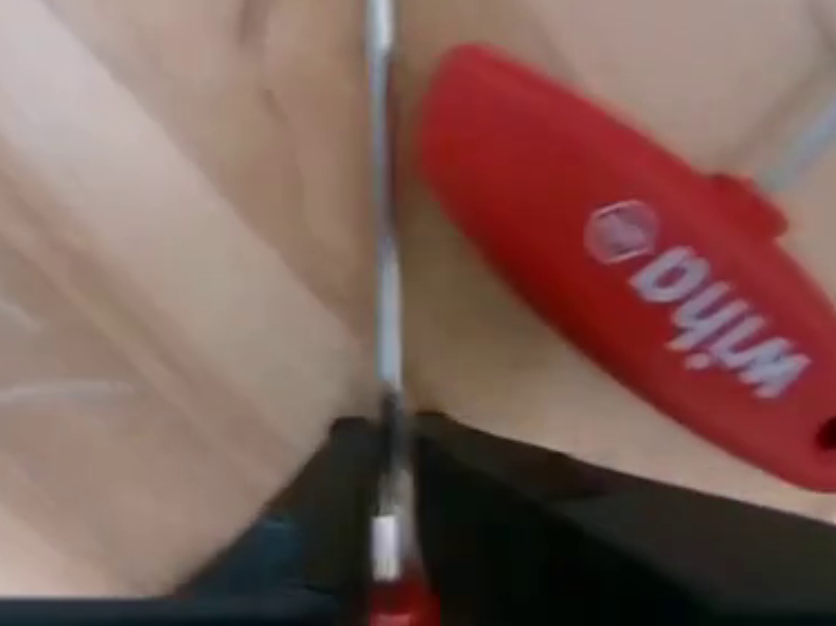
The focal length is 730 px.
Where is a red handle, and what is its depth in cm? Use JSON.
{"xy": [629, 240], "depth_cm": 7.2}
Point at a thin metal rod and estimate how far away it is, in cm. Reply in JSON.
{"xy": [812, 148], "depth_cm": 7.7}
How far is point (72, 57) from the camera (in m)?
0.08
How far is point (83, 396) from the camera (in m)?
0.09
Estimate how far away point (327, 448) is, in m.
0.09
